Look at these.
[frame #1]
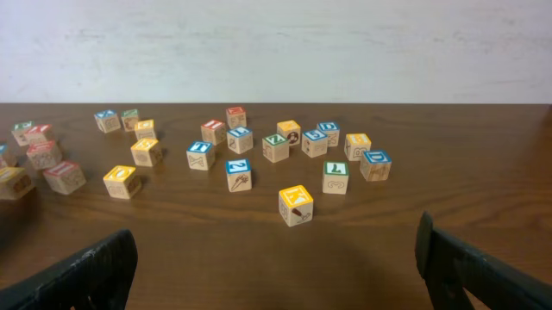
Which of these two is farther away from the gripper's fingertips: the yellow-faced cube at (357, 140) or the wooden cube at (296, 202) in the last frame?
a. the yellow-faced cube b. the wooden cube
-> a
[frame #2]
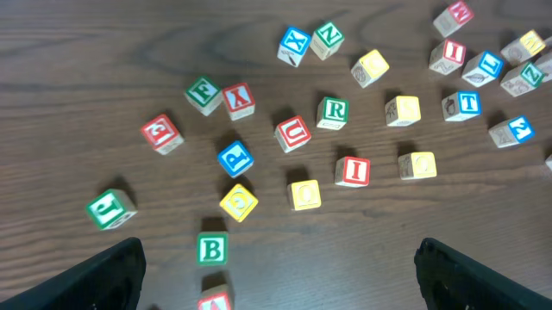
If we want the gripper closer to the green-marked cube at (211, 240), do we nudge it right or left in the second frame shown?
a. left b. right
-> a
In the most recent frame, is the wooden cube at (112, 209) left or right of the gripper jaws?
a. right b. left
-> b
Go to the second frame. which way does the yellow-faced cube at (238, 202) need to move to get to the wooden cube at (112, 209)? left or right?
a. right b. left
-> b
